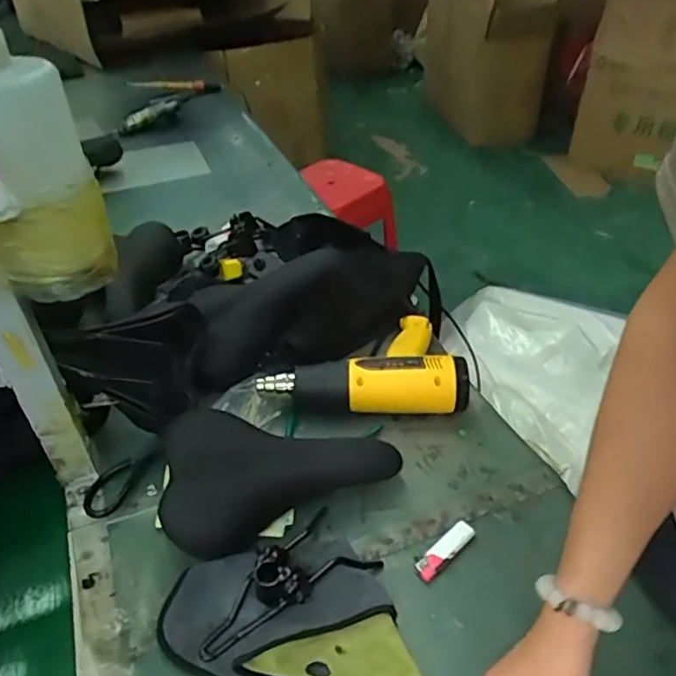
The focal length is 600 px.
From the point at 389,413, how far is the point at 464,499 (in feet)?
0.486

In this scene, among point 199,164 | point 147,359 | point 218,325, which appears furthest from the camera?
point 199,164

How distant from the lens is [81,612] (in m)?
0.587

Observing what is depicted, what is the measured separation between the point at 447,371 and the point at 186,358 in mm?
327

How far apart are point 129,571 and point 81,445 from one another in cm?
15.4

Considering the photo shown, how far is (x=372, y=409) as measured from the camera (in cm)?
76.1

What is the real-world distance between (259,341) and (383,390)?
0.634 feet

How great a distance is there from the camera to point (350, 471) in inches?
26.07

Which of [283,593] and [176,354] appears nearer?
[283,593]

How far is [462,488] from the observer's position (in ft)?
2.254

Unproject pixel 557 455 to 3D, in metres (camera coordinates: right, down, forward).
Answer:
(0.410, 0.219, 1.117)

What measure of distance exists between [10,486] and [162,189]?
0.939m

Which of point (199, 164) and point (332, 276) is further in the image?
point (199, 164)

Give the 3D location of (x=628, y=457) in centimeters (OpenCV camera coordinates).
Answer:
(20.6, 8.5, 42.4)

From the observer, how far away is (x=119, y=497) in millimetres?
684

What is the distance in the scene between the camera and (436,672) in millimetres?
536

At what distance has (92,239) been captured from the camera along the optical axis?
1.793 feet

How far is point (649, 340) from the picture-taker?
1.355 feet

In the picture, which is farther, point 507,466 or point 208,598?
point 507,466

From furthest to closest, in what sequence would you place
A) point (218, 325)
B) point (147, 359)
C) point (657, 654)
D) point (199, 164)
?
point (199, 164)
point (218, 325)
point (147, 359)
point (657, 654)

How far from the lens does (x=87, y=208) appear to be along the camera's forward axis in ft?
1.713

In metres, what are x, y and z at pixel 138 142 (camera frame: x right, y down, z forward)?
(-0.547, -0.535, 1.642)

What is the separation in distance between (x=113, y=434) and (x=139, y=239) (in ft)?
1.219
